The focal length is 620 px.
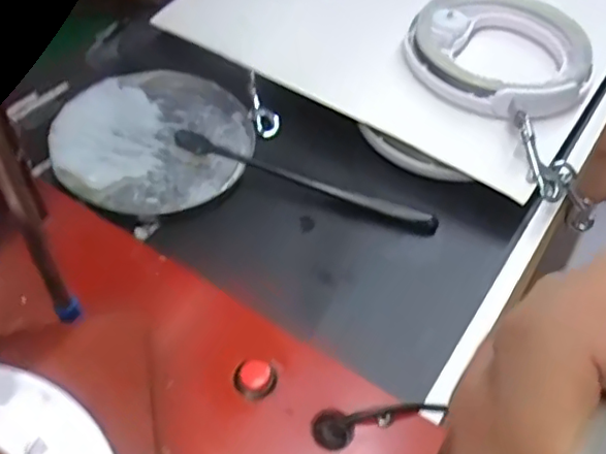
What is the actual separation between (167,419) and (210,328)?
4.4 cm

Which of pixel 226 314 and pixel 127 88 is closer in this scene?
pixel 226 314

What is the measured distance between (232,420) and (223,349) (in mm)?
32

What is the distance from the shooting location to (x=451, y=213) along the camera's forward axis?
1.297ft

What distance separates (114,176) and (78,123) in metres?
0.05

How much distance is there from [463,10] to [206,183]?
244 millimetres

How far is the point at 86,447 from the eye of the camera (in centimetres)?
21.6

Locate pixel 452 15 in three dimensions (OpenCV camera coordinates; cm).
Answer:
(10.9, -15.3, 45.0)

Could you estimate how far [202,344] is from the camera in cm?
27.7

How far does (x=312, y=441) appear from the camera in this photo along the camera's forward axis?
25.6 centimetres

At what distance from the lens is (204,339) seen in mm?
278

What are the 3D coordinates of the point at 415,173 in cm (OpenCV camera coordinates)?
(7.4, -3.5, 41.0)

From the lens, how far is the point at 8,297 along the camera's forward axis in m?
0.29

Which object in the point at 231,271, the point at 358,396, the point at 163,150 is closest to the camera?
the point at 358,396

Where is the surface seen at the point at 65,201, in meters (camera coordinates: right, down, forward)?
(-0.125, -0.013, 0.328)

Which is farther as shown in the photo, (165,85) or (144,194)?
(165,85)

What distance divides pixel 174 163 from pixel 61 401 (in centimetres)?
20.9

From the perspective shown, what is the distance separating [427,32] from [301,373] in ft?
0.91

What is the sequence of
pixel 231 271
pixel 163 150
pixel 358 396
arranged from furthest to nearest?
pixel 163 150
pixel 231 271
pixel 358 396

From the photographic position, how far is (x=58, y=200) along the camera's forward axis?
1.073 ft

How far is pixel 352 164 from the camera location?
1.390 ft

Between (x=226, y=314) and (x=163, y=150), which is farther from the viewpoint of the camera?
(x=163, y=150)

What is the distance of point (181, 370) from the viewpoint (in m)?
0.27
